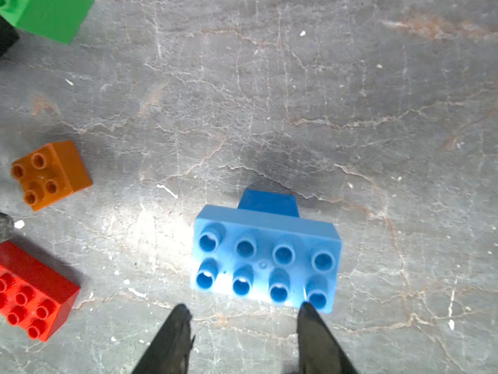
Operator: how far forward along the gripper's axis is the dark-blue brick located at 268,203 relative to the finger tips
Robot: 0.069 m.
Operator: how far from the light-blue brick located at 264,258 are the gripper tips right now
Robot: 0.027 m.
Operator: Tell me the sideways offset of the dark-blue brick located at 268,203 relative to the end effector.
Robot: Right by 0.013 m.
